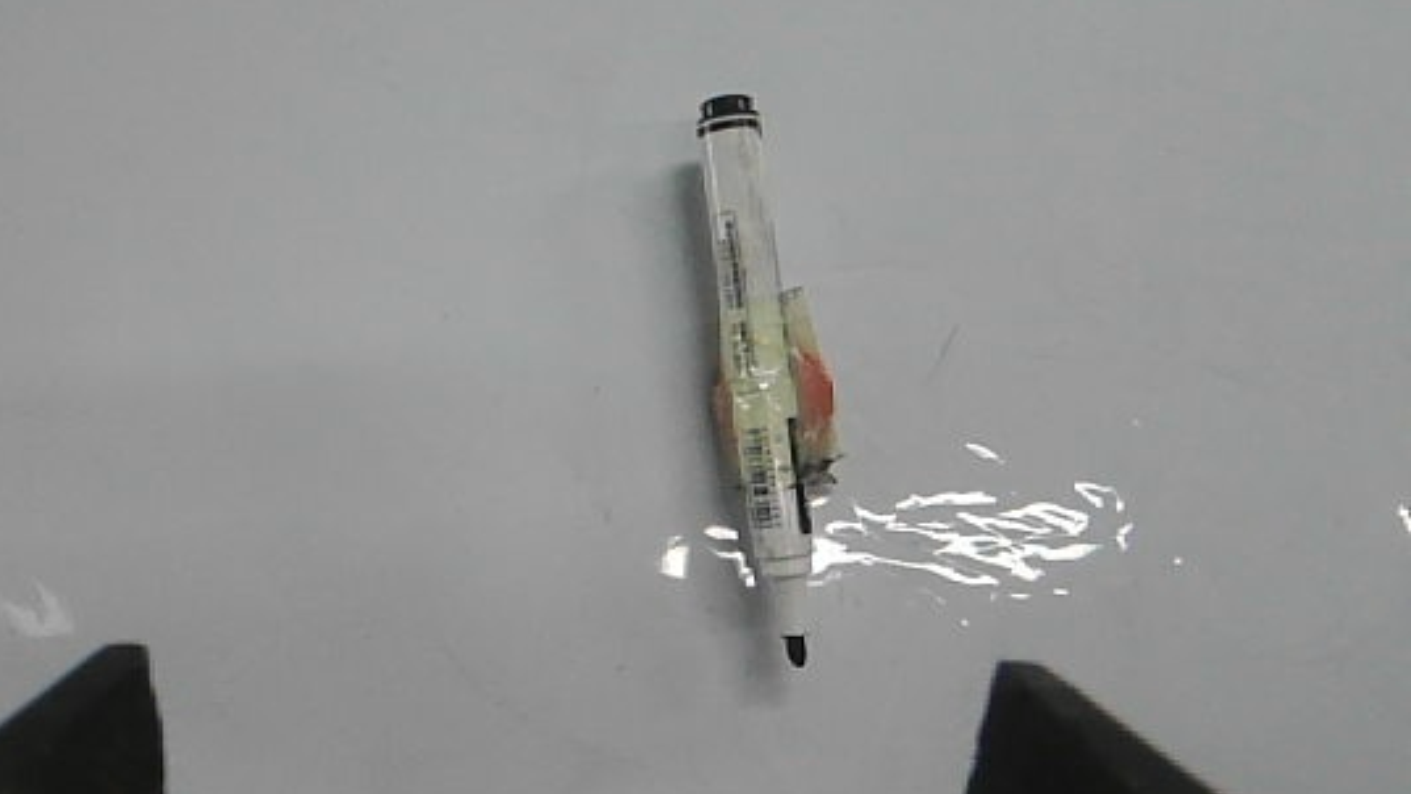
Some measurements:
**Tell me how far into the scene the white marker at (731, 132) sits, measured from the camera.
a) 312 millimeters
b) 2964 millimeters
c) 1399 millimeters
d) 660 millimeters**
a) 312 millimeters

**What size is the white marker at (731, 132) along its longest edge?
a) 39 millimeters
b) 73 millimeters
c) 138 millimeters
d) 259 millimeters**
c) 138 millimeters

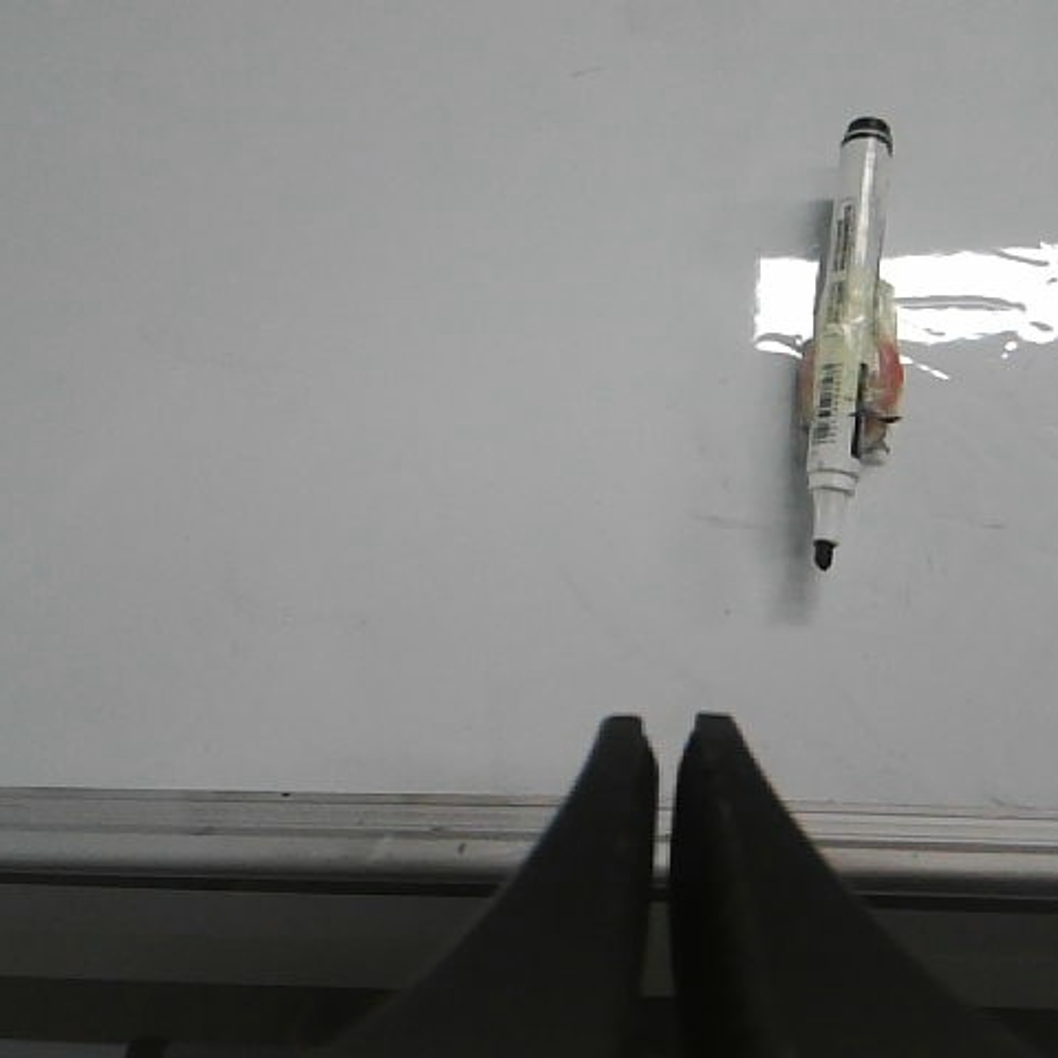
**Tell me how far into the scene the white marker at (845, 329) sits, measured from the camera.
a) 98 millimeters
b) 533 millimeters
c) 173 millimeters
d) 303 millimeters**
d) 303 millimeters

